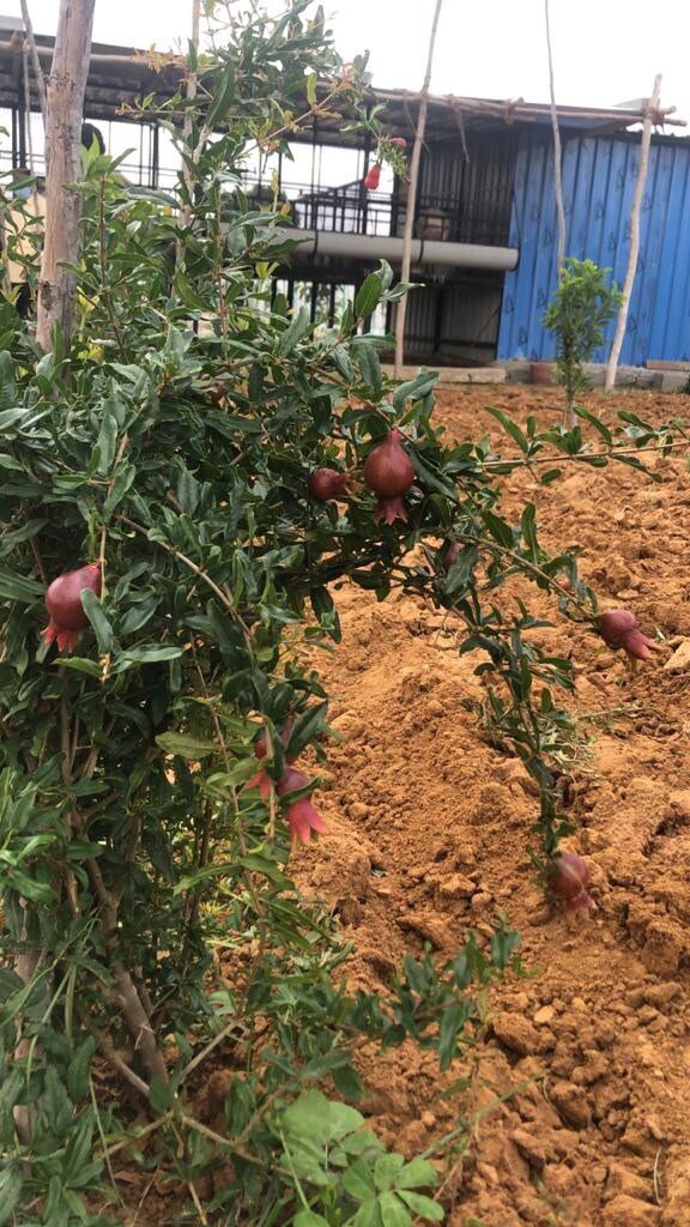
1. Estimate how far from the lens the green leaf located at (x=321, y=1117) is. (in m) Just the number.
1.121
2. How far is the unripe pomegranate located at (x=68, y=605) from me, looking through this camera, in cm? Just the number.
106.9
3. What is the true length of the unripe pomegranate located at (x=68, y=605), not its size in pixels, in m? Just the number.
0.059
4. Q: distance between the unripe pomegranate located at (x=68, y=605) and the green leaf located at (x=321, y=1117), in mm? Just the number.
419
